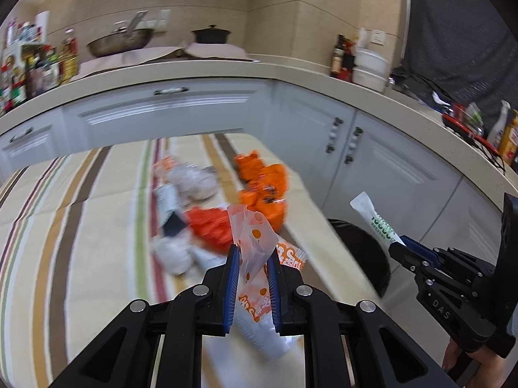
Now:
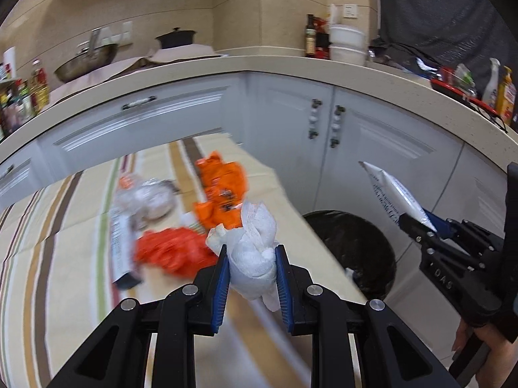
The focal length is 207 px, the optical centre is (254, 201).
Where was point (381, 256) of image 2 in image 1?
[376, 266]
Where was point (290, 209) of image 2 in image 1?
[315, 208]
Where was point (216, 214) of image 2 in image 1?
[259, 204]
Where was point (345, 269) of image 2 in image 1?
hidden
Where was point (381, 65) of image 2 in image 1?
[399, 93]
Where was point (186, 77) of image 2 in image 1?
[219, 75]
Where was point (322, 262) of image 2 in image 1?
[340, 253]
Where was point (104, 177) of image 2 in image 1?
[136, 155]
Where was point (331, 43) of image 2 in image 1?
[355, 65]
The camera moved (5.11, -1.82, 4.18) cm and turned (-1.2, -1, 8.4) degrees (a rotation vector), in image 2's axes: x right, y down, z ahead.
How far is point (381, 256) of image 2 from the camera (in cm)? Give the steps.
Match in image 1: (376, 266)
Lens distortion: too large to triangulate
Depth by eye ≈ 41.8 cm
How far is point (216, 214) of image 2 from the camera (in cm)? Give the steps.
Match in image 1: (259, 204)
Lens distortion: small
Corrected for the turn = (259, 204) rotated by (1.2, 1, -8.4) degrees = (263, 199)
Shift in x = 263 - 216 = 47 px
Pixels from centre = 263 - 254 = 9 px
Depth = (focal length · move right - pixels from centre · move ahead) / shift = (207 · 5.11 - 9 · 4.18) / 47 = (1057.77 - 37.62) / 47 = 1020.15 / 47 = 21.7 cm
